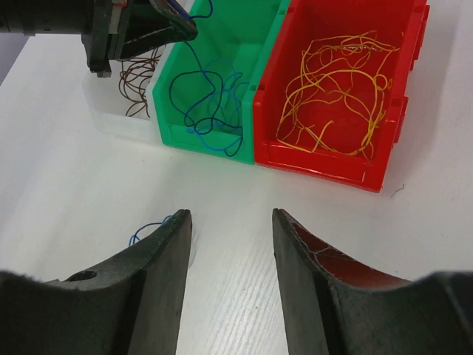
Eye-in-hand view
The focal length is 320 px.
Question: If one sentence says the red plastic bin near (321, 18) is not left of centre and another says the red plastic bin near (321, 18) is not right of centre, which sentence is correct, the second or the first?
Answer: The first

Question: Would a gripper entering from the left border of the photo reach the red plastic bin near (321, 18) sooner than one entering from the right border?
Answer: No

